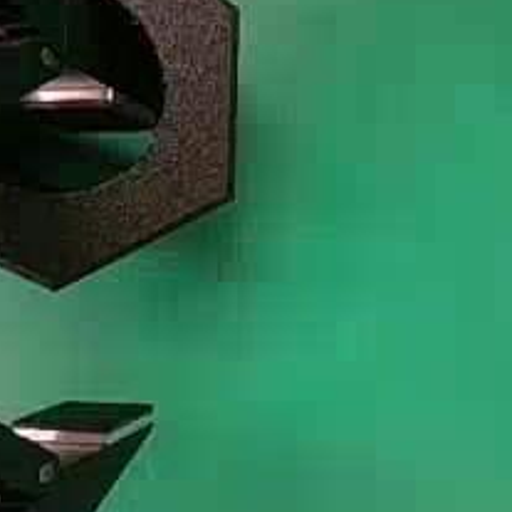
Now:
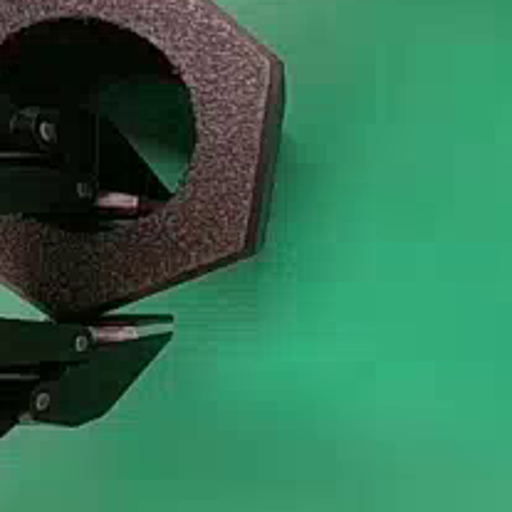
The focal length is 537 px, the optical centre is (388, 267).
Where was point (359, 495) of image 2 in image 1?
[377, 510]
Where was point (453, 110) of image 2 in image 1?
[458, 110]
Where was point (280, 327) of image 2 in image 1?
[290, 338]
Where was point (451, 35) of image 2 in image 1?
[453, 36]
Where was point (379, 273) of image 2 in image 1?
[389, 278]
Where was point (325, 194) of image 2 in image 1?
[331, 199]
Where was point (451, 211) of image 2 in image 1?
[460, 213]
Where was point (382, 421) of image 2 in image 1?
[397, 431]
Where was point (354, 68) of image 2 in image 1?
[357, 70]
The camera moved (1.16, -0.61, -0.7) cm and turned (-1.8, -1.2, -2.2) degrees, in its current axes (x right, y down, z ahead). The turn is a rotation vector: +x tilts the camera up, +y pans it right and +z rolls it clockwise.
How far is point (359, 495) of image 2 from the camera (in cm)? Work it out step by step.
Same point in image 1: (377, 510)
Lens distortion: small
With the camera's turn undone = (377, 510) rotated by (1.8, 1.2, 2.2) degrees = (379, 489)
Shift in x = 379 − 359 = 20 px
Pixels from centre = 379 − 388 = -9 px
Depth = (focal length × move right − pixels from centre × move ahead) / shift = (537 × 1.16 − (-9) × (-0.7)) / 20 = (622.92 − 6.3) / 20 = 616.62 / 20 = 30.8 cm
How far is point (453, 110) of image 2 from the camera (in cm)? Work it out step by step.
Same point in image 1: (458, 110)
Lens distortion: small
With the camera's turn undone = (458, 110) rotated by (1.8, 1.2, 2.2) degrees = (477, 94)
Shift in x = 477 − 453 = 24 px
Pixels from centre = 477 − 388 = 89 px
Depth = (focal length × move right − pixels from centre × move ahead) / shift = (537 × 1.16 − 89 × (-0.7)) / 24 = (622.92 − (-62.3)) / 24 = 685.22 / 24 = 28.6 cm
